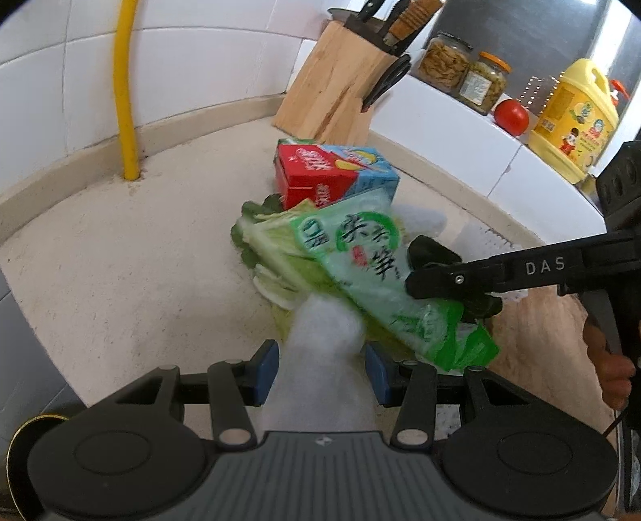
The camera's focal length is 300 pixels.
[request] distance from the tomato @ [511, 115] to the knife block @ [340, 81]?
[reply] The distance separating the tomato @ [511, 115] and the knife block @ [340, 81] is roughly 30.6 cm.
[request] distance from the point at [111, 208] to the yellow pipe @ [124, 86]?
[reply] The distance separating the point at [111, 208] and the yellow pipe @ [124, 86] is roughly 13.2 cm.
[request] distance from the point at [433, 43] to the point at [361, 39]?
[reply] The distance separating the point at [433, 43] and the point at [361, 39] is roughly 18.1 cm.
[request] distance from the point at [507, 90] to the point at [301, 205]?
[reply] The distance separating the point at [507, 90] and the point at [301, 205] is roughly 56.1 cm.
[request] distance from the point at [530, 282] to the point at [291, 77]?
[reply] The distance separating the point at [530, 282] and the point at [291, 77] is roughly 58.6 cm.
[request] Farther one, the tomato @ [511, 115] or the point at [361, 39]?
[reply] Between the tomato @ [511, 115] and the point at [361, 39], the greater distance from the camera belongs to the tomato @ [511, 115].
